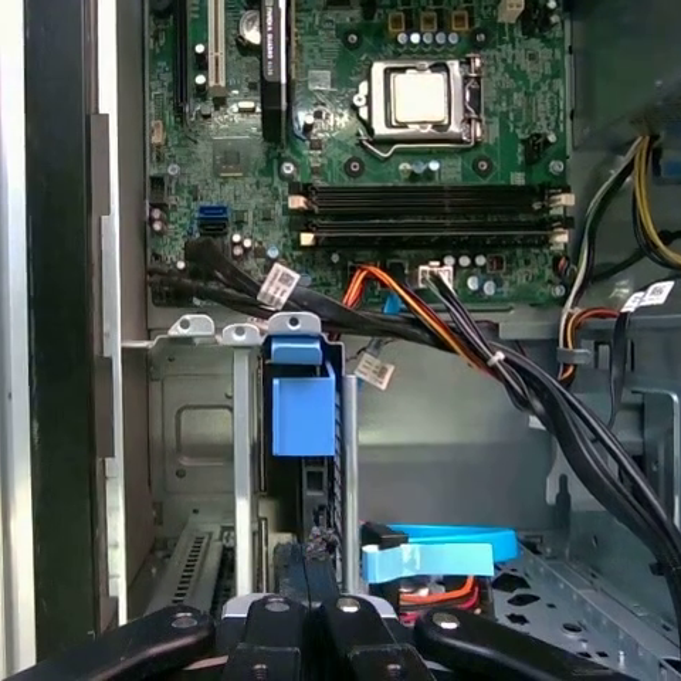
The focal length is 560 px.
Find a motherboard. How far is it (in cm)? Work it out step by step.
Position in the image: (332, 135)
Edges: (149, 152), (566, 152)
Size in the image = 566 - 149 = 417 px
Physical size: about 24.3 cm
Depth = focal length * physical size / size in the image = 560 * 24.3 / 417 = 32.6 cm
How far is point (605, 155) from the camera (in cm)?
33.5
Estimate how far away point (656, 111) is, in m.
0.279
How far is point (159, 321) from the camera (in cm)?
32.8
